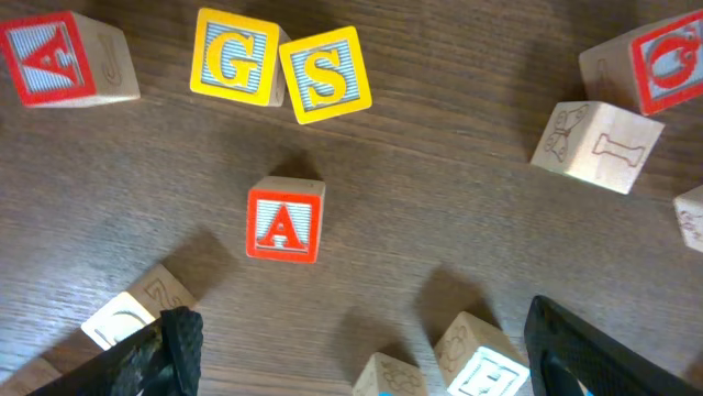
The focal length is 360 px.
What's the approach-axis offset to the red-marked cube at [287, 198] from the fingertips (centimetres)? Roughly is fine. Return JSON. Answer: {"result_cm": 6}
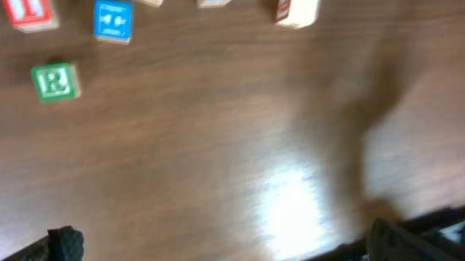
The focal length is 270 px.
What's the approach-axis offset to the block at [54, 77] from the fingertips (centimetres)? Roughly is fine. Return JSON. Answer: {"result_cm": 17}
